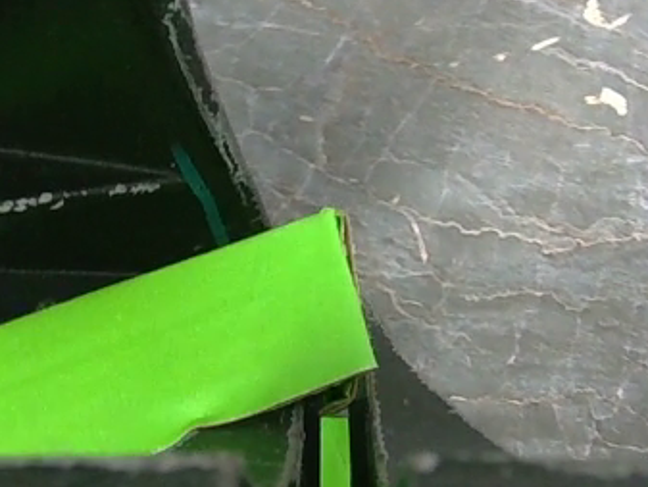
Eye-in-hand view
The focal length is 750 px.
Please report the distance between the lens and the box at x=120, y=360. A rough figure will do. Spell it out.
Nine centimetres.

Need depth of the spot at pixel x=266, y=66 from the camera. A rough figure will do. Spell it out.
Nineteen centimetres.

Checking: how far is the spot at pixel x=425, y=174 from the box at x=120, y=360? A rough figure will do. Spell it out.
Eleven centimetres.

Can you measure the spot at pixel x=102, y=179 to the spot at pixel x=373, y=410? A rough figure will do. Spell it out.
Five centimetres.

